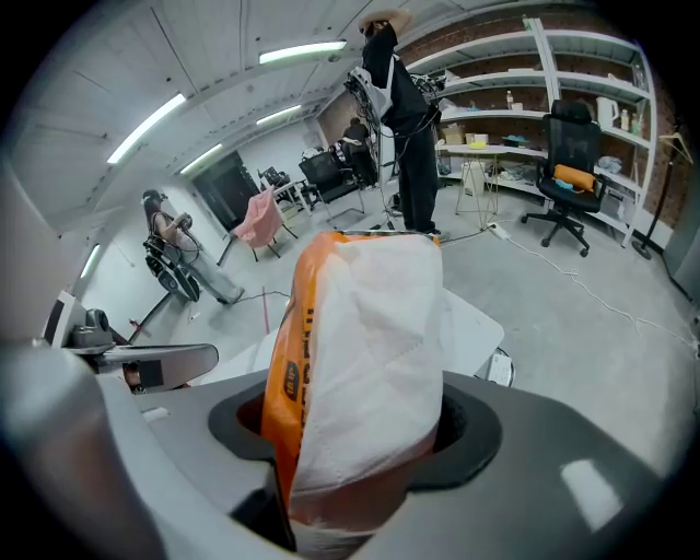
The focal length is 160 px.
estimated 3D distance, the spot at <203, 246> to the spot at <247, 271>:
2103mm.
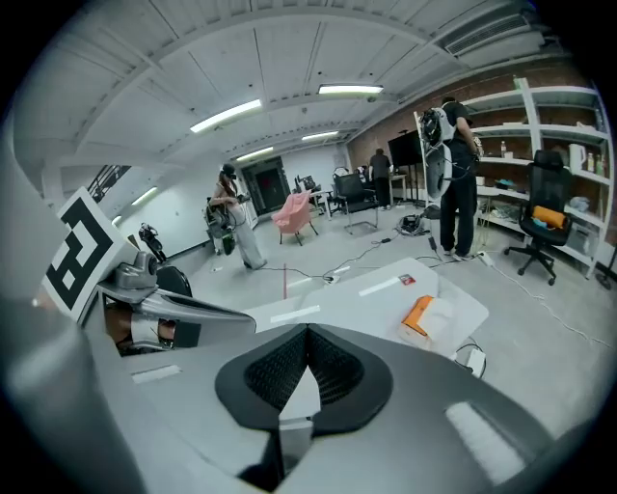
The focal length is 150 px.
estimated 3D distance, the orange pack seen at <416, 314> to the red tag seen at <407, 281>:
259mm.
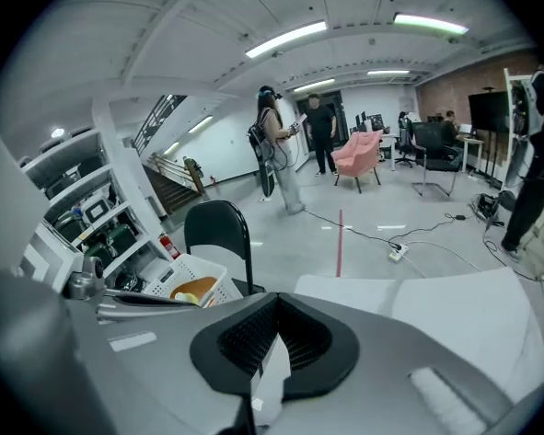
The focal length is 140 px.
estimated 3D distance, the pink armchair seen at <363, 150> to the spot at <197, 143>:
5476mm.
